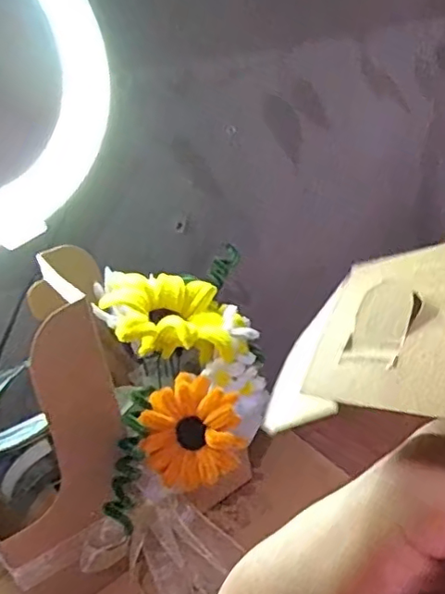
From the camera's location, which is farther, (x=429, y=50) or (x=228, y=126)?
(x=429, y=50)

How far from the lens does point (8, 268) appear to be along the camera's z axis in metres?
0.482

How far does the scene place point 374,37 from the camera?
686 millimetres

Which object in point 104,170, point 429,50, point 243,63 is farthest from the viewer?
point 429,50

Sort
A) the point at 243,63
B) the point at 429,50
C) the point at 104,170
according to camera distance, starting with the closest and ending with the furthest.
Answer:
the point at 104,170 → the point at 243,63 → the point at 429,50

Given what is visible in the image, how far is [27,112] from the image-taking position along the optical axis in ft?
2.066

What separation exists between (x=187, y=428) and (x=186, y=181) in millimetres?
276

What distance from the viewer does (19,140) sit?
2.125 ft

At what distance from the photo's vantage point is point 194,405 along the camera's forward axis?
40.9 cm

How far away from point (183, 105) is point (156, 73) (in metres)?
0.045

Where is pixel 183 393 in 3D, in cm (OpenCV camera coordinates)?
(-2.1, 6.7, 40.5)

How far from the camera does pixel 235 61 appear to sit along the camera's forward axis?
55.8 centimetres

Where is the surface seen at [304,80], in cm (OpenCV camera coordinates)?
(9.7, -24.3, 61.2)

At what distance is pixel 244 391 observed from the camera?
1.475 ft

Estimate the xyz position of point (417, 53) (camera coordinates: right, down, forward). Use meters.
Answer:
(0.272, -0.338, 0.719)

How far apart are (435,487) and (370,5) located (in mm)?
697

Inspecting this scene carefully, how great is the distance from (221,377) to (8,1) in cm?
36.4

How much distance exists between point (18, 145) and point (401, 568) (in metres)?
0.627

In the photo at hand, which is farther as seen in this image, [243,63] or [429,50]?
[429,50]

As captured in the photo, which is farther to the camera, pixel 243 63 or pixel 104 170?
pixel 243 63

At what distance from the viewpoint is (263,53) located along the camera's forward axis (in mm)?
566

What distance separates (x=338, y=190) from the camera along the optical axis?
667 mm

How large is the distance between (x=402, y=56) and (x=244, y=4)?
0.288 meters
